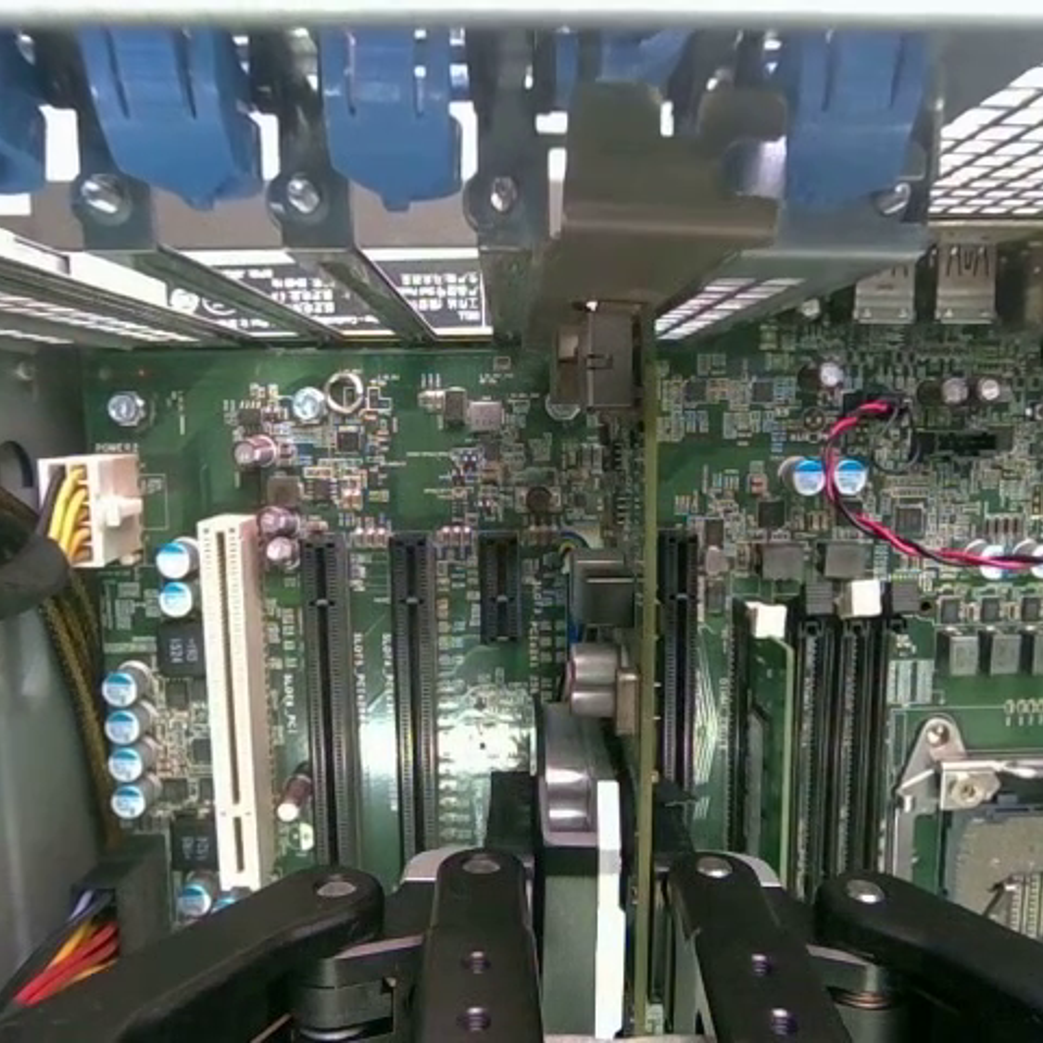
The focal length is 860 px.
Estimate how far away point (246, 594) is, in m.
0.19
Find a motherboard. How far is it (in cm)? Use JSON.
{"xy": [435, 433], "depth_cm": 19.9}
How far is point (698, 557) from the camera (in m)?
0.20
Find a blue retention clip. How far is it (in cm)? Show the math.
Pixel: (151, 109)
Edge pixels: (103, 127), (239, 98)
Size in pixels = sqrt((239 - 103)^2 + (127 - 98)^2) = 139 px
Real size: about 1.2 cm
Depth = focal length * real size / size in pixels = 860 * 1.2 / 139 = 7.4 cm
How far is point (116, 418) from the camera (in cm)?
19.5
